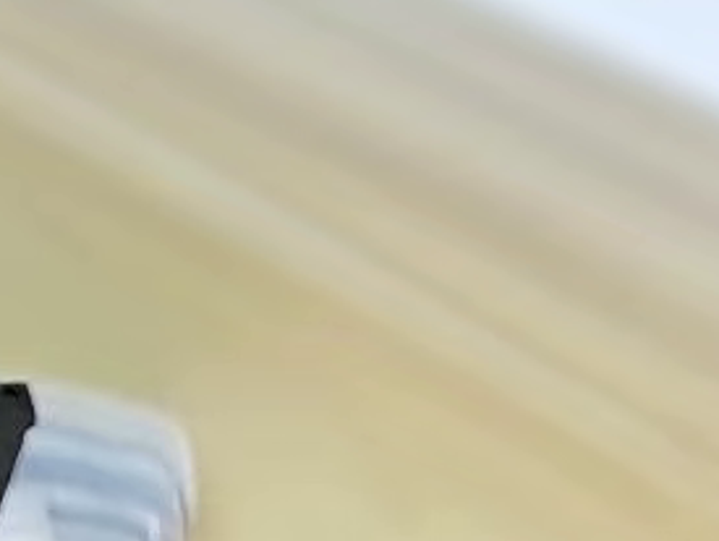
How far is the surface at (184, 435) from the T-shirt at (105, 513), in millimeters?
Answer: 35mm
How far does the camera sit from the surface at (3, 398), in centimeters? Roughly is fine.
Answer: 9cm
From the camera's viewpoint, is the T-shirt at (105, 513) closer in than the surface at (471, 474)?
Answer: yep
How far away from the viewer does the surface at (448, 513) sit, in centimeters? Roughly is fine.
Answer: 22cm
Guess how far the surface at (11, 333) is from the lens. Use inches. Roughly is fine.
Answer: 9in
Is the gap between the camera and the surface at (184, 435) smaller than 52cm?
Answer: yep
